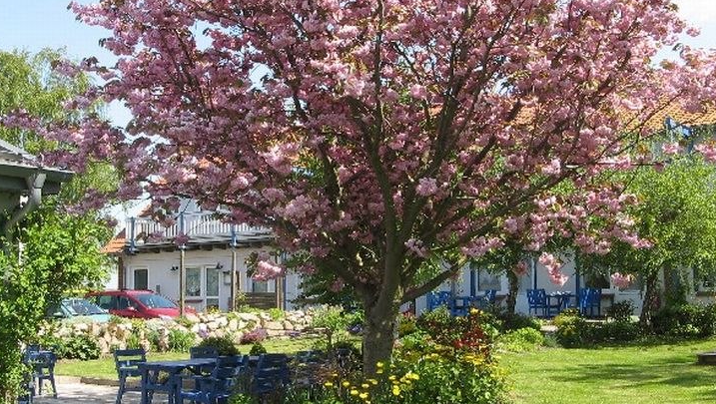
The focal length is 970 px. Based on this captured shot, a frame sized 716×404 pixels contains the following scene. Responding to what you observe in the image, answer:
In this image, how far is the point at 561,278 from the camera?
1332cm

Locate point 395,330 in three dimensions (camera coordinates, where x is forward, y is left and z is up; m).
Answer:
(12.11, -0.47, -1.61)

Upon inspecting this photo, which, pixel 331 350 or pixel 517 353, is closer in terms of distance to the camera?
pixel 331 350

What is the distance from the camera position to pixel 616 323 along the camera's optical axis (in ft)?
75.1

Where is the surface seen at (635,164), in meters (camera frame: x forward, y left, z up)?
(11.76, -3.37, 0.46)

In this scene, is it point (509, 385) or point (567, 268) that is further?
point (567, 268)

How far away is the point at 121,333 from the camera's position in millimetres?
23606

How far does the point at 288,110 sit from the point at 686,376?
337 inches

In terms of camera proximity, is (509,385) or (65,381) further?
(65,381)

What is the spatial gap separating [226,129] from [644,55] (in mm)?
4778

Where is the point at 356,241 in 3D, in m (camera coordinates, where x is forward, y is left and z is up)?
(11.94, 0.02, -0.49)

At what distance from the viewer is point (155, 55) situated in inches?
442

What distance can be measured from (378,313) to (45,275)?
159 inches

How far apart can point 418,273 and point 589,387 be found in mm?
4727

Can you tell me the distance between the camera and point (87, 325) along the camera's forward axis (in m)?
23.3

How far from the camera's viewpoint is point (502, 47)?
10569 millimetres

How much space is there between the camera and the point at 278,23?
10841 millimetres

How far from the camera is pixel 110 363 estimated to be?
69.7ft

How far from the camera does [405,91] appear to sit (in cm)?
1140

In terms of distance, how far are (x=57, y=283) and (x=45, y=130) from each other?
304 cm

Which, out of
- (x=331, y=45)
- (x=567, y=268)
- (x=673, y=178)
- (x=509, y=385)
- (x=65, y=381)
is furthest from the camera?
(x=567, y=268)

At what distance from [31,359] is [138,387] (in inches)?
107

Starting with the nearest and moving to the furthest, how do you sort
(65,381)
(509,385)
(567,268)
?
(509,385) < (65,381) < (567,268)
